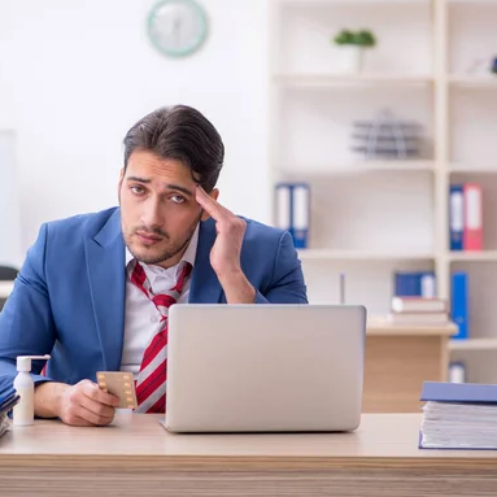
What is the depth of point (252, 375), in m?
1.936
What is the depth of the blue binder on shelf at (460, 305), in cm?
562.1
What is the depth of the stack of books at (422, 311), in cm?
450.0
